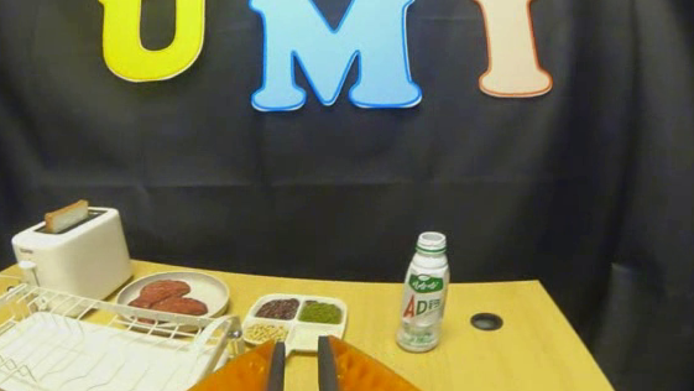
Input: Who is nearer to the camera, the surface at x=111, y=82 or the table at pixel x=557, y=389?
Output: the table at pixel x=557, y=389
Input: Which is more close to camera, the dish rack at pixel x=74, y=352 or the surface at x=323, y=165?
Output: the dish rack at pixel x=74, y=352
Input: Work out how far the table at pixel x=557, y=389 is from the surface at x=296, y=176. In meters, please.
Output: 0.663 m
